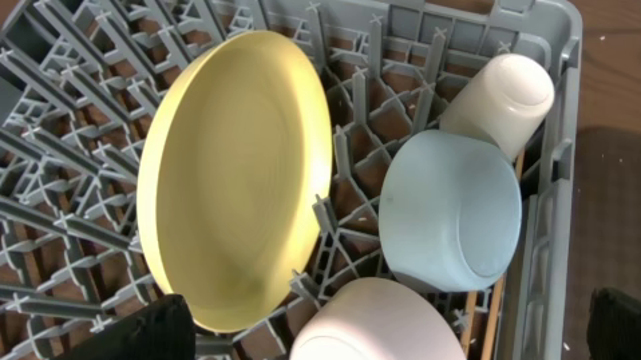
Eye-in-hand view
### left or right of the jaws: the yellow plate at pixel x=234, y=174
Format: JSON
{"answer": "left"}

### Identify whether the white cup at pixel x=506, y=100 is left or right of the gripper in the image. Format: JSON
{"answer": "right"}

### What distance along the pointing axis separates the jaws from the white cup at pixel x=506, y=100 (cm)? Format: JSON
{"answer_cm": 23}

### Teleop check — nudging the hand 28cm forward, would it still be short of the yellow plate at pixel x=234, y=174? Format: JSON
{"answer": false}

